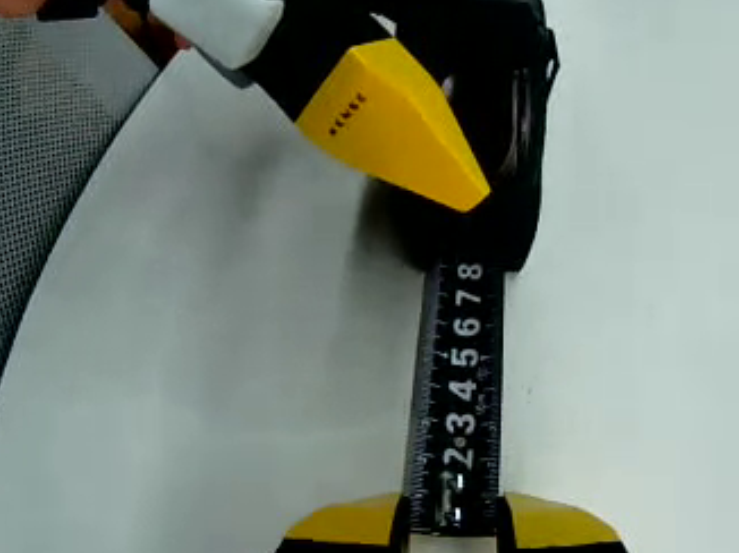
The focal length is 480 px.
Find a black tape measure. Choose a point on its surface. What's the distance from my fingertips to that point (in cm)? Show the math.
Where the fingertips would meet: pixel (453, 490), depth ≈ 12.5 cm
Black tape measure: pixel (454, 468), depth ≈ 11.4 cm
Forward = object depth − fingertip depth = 11.4 − 12.5 = -1.1 cm
Right of the fingertips ≈ 0.0 cm
Down from the fingertips ≈ -1.2 cm
Total distance = √(forward² + right² + down²) = √((-1.1)² + 0.0² + (-1.2)²) = 1.6 cm
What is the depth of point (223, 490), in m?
0.131
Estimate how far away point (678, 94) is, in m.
0.216
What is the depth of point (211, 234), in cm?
18.8
